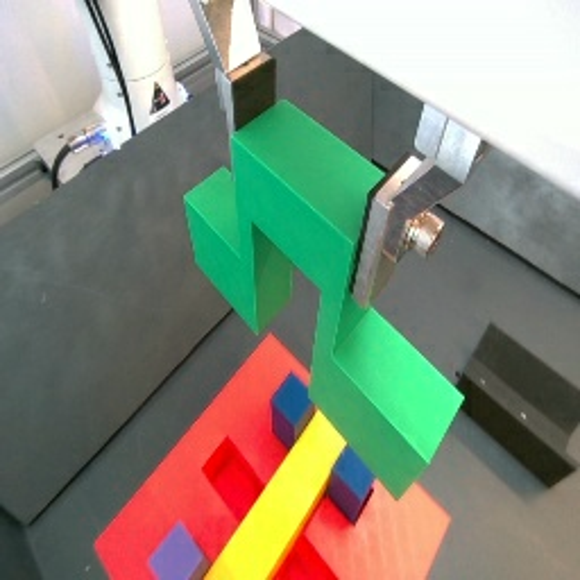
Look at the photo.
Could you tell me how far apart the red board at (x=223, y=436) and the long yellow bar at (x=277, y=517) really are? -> 9.1 cm.
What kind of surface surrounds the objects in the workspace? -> Dark grey floor and walls
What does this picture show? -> A robot gripper holds a green, angular arch-shaped piece above a red board with a yellow bar and blue and purple blocks on it, with part of a white robot arm in the background.
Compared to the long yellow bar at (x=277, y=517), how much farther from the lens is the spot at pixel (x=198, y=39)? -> 60.9 cm.
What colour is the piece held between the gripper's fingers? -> Green
